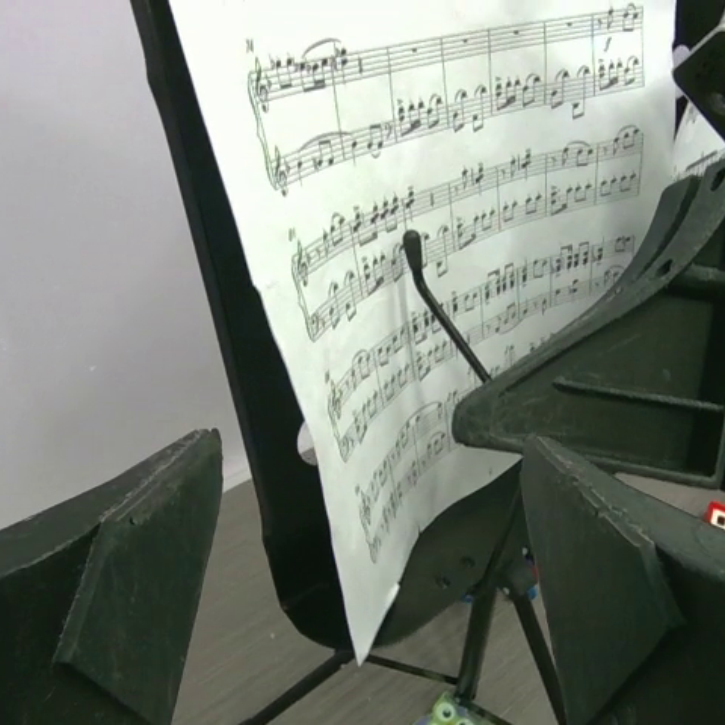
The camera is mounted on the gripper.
Is the target, the page located at [462, 121], left or right of where the fingers are?
a) right
b) left
a
How far in front of the tool tip does the page located at [462, 121] sit along the gripper's axis, ignoring sideways offset?
a) 0.076 meters
b) 0.028 meters
c) 0.125 meters
d) 0.047 meters
c
